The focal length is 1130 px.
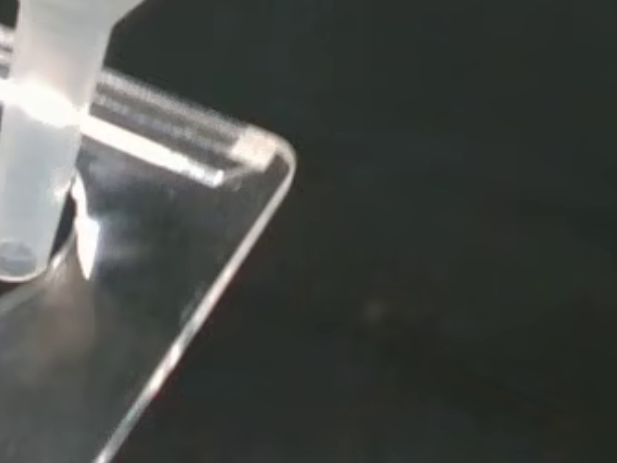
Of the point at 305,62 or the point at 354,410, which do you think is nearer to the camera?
the point at 354,410

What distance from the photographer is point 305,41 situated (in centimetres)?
49.8

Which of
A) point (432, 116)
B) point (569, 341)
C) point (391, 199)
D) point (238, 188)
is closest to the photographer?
point (238, 188)

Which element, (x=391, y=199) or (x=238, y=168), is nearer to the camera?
(x=238, y=168)

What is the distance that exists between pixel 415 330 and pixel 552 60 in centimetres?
17.8

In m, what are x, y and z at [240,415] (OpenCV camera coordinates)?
(-0.021, 0.058, 0.357)

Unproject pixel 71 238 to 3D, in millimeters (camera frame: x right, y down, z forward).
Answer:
(-32, 1, 153)

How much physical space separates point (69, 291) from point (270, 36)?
0.364 m

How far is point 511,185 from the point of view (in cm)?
45.2

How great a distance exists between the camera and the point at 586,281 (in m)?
0.421

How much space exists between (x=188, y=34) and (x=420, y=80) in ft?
0.335

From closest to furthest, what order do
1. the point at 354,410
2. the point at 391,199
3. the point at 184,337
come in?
1. the point at 184,337
2. the point at 354,410
3. the point at 391,199

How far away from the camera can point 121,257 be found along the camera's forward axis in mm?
152

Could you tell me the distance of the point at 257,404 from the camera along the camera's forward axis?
1.185 feet

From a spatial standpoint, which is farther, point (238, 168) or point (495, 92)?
point (495, 92)

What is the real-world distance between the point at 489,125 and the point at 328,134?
0.069m

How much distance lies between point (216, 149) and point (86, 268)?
0.102 ft

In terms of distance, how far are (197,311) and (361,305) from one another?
25.0 cm

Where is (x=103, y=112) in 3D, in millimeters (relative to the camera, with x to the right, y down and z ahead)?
(-32, -18, 173)

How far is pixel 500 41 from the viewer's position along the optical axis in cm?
51.8

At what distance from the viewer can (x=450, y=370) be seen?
1.256 feet

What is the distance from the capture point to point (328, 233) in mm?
419

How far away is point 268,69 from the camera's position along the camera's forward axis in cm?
48.0
